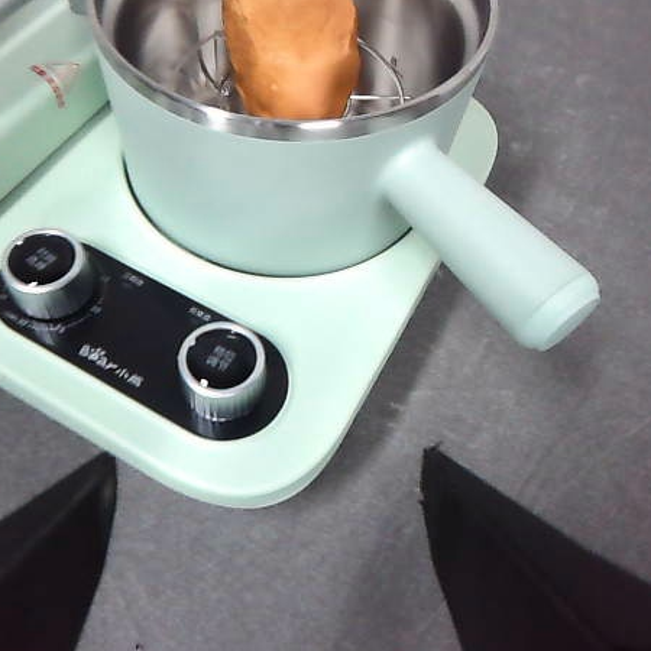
Query: I need the approach-axis distance from the fingertips to the handle at [538, 292]. (Unit: inches) Round it. Leave out the unit.
Result: 4
Query: If I wanted my jaws lined up with the handle at [538, 292], how far would I slide sideways? (Unit: inches) Round it. Leave out the unit. Count left as positive.
Result: -3
